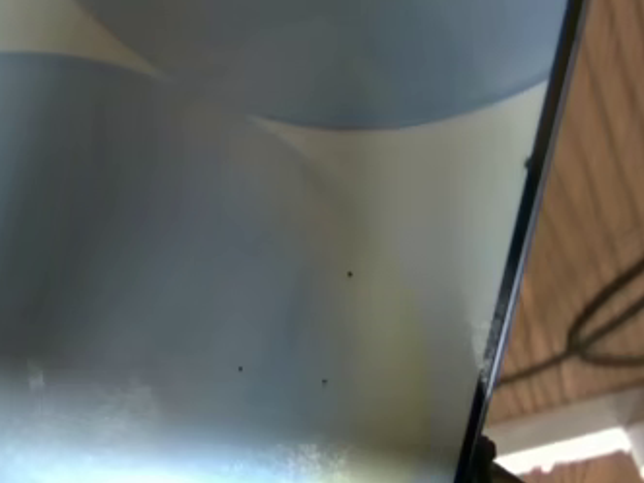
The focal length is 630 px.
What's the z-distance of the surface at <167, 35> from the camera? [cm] Roughly 6.2 cm.
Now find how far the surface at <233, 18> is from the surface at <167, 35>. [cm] Roughly 0.7 cm.
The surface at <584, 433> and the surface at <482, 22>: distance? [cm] Looks like 41.7 cm.
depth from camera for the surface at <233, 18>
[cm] It's about 6.2 cm away.
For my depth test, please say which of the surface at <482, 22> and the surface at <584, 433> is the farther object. It would be the surface at <584, 433>.
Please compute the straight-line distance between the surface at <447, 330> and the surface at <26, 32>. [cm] They're about 5.8 cm apart.
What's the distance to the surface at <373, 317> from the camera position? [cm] I'd estimate 7.7 cm.
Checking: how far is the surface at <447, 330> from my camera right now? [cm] Around 7.9 cm.
